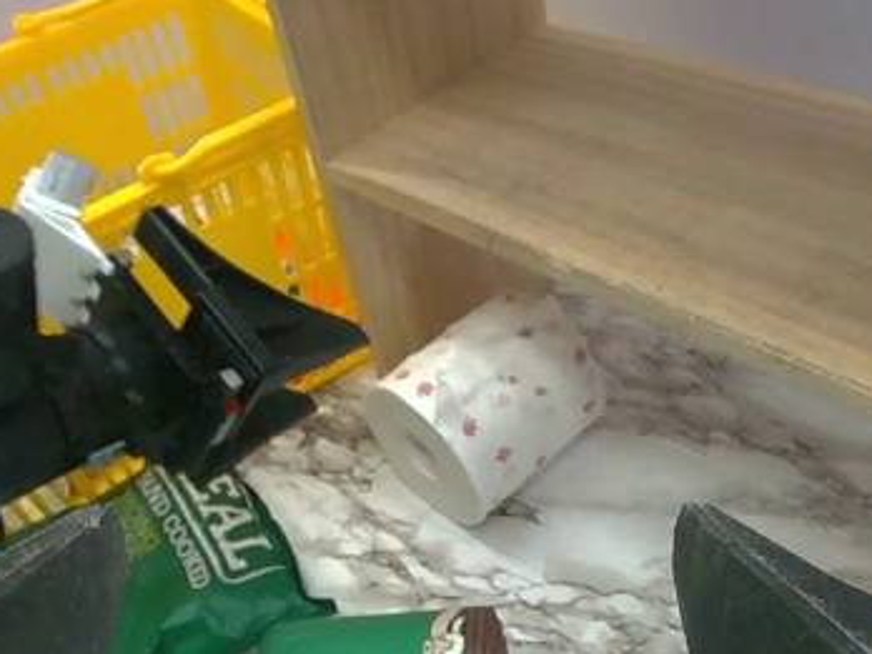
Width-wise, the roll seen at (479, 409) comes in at 102 mm.
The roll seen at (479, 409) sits 576 mm from the camera.
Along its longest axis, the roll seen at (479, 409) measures 151 mm.
